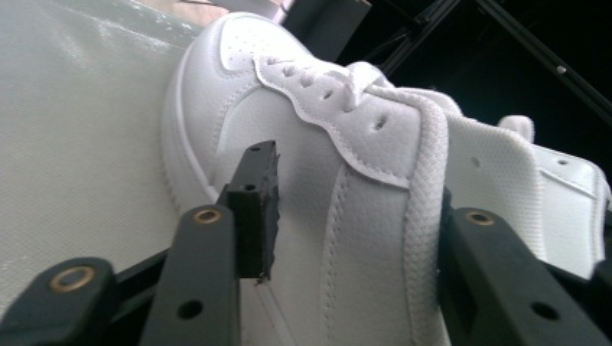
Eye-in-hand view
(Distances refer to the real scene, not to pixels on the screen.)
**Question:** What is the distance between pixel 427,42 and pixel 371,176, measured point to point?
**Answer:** 1.220 metres

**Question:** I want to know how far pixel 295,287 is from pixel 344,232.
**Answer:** 0.026 metres

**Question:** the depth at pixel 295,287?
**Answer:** 0.097 metres

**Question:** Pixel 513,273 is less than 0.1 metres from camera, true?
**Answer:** yes

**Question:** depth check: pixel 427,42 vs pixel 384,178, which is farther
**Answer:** pixel 427,42

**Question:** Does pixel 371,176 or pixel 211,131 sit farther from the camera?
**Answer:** pixel 211,131

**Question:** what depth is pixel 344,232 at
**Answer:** 0.086 metres

